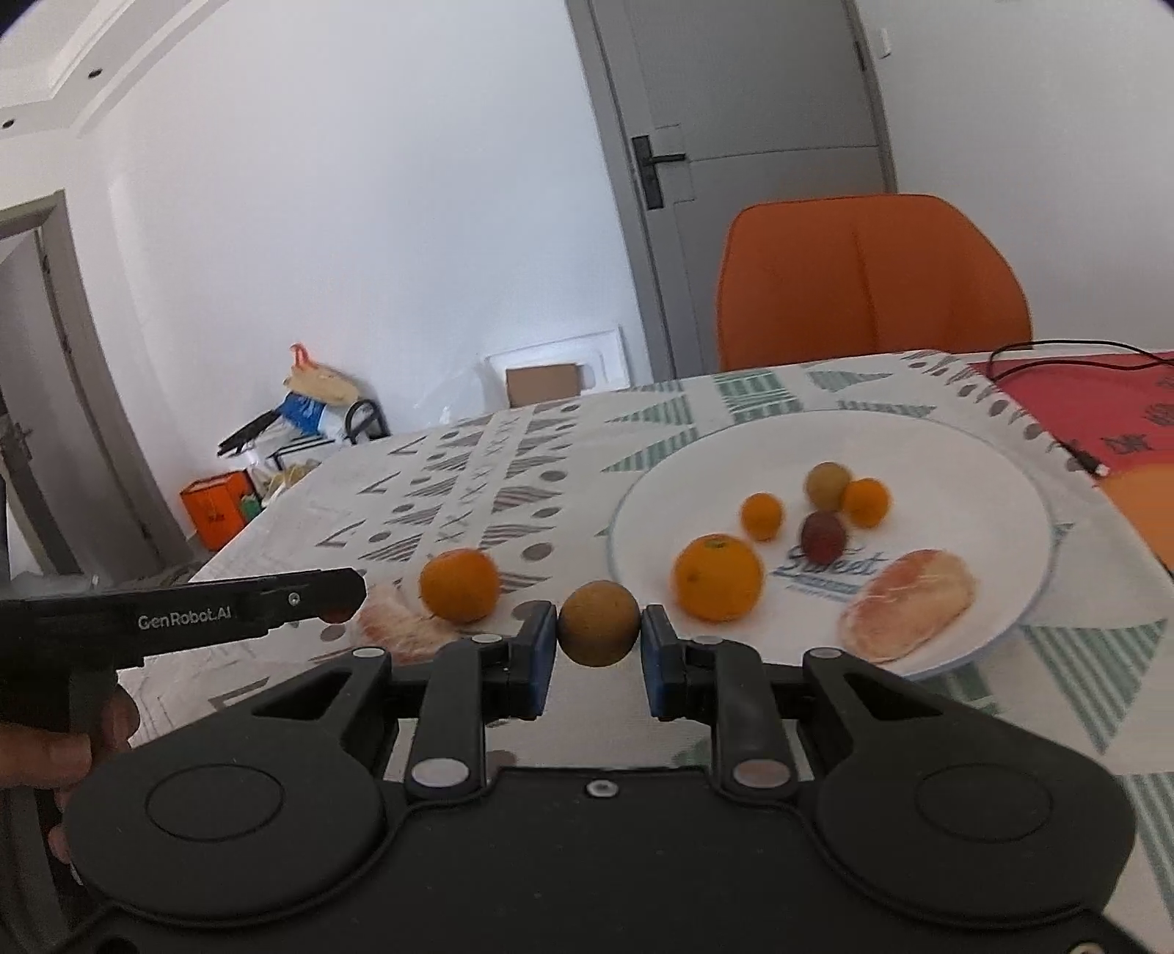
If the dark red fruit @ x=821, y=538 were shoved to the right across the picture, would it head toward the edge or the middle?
The edge.
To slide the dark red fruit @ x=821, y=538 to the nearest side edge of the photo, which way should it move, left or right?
Right.
